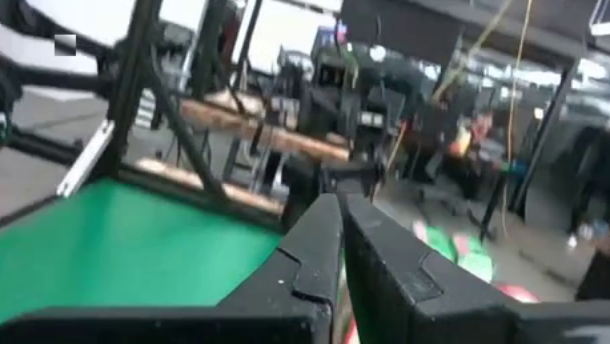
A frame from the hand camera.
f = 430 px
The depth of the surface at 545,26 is four hundred fifty-seven centimetres.
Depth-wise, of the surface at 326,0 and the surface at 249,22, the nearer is the surface at 249,22.
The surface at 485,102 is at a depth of four hundred sixty-seven centimetres.
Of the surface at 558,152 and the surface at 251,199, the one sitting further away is the surface at 558,152.
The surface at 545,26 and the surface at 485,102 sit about one hundred four centimetres from each other.
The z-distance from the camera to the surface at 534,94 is four hundred sixty-seven centimetres.
